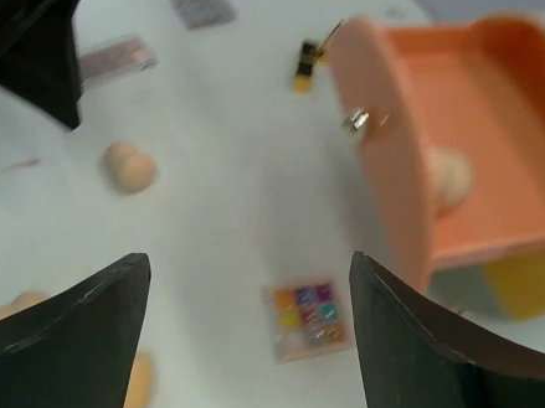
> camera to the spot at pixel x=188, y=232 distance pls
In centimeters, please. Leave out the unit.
46.9
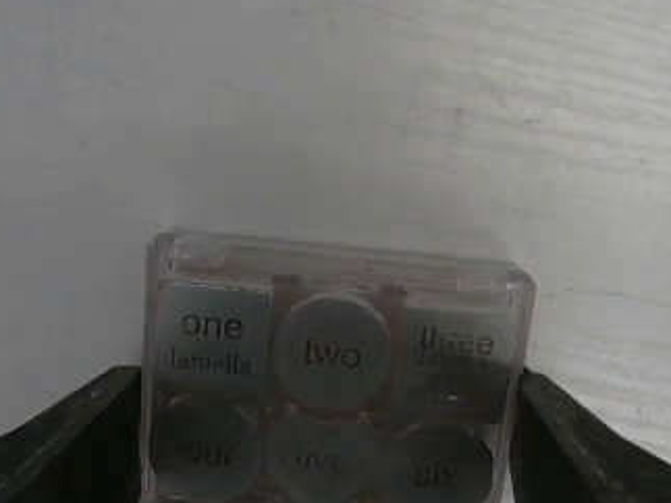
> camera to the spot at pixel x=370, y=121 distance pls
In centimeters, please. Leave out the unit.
14.0
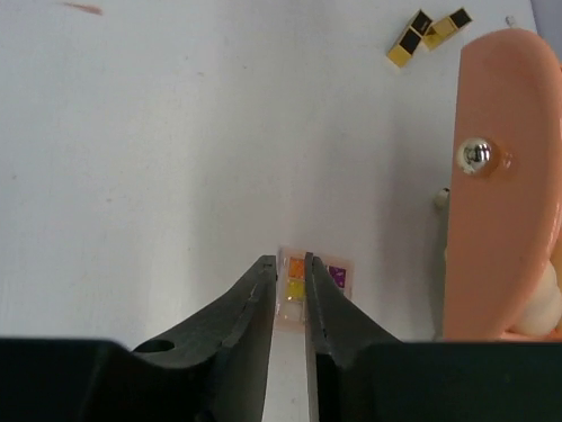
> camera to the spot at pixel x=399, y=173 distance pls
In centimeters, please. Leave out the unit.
46.4
